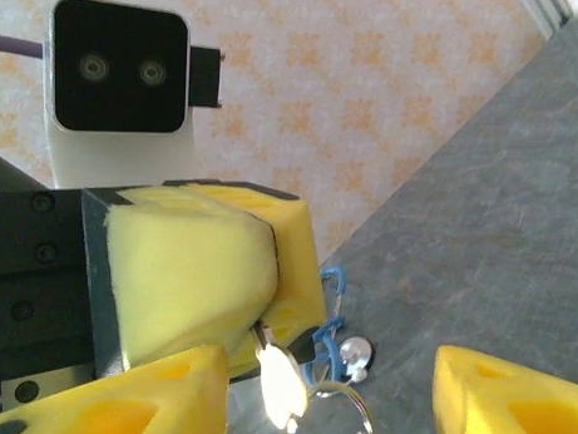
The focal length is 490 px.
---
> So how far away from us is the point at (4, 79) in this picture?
About 61.5 cm.
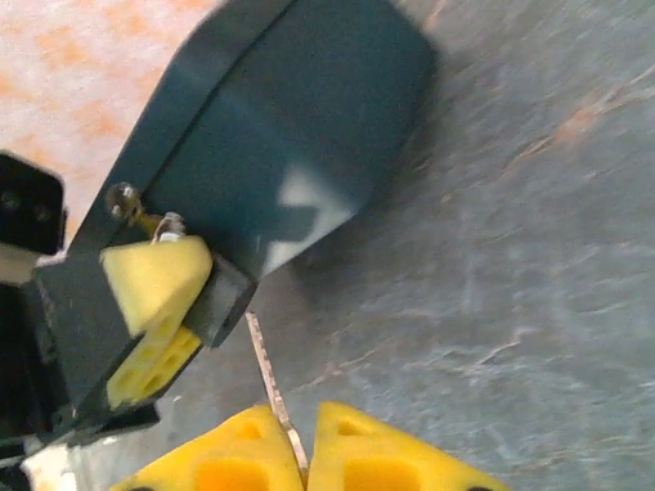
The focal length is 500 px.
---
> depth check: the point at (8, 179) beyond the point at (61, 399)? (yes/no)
Yes.
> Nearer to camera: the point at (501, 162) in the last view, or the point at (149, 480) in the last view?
the point at (149, 480) in the last view
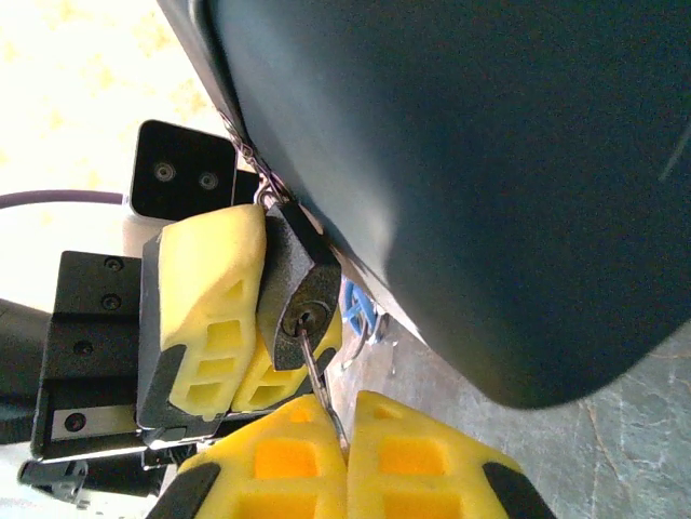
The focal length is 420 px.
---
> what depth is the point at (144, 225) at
Somewhere near 17.2 cm.
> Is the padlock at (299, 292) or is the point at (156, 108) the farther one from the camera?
The point at (156, 108) is the farther one.
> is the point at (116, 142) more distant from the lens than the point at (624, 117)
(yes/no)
Yes.
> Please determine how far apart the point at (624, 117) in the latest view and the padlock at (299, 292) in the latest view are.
roughly 6.7 cm
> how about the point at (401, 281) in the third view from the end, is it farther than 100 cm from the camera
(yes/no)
No.
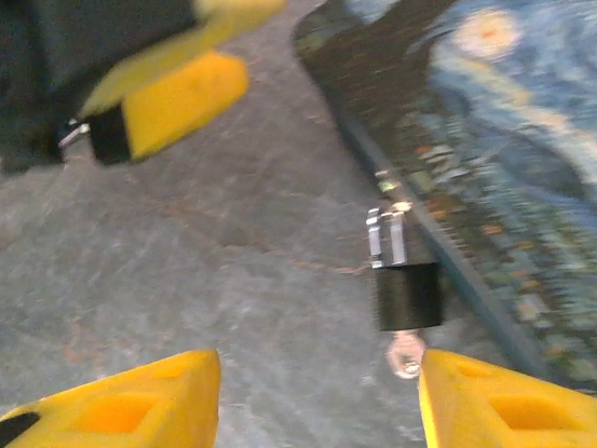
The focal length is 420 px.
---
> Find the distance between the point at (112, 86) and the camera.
It's about 10.4 cm away.
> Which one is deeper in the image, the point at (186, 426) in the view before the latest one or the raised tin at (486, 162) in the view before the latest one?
The point at (186, 426) in the view before the latest one is the farther one.
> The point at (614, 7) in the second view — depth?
The point at (614, 7) in the second view sits about 17.0 cm away.
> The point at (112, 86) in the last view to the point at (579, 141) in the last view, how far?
Straight line: 13.7 cm.
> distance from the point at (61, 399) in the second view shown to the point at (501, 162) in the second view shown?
It's about 18.7 cm.
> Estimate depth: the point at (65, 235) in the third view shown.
Its depth is about 62.3 cm.
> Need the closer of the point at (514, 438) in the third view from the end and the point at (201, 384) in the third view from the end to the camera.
The point at (514, 438) in the third view from the end is closest.
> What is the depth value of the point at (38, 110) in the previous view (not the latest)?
It's roughly 57.8 cm from the lens.
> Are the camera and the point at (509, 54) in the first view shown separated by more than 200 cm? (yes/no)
No.
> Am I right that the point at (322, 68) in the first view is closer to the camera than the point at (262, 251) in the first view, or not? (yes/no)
No.
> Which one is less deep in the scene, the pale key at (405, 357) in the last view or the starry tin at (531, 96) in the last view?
The starry tin is the nearer one.
